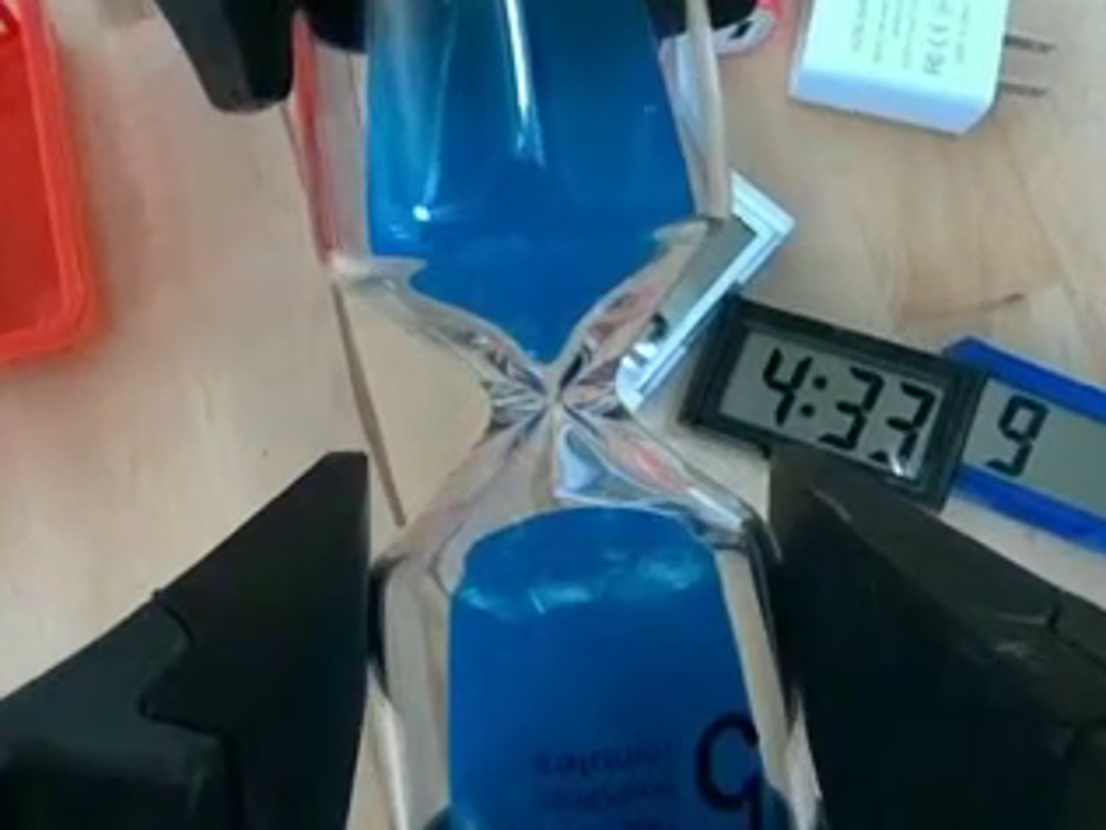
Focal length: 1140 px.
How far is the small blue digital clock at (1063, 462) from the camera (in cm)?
27.1
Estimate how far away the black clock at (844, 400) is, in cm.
25.1
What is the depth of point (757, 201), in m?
0.277
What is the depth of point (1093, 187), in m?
0.289
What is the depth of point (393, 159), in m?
0.088
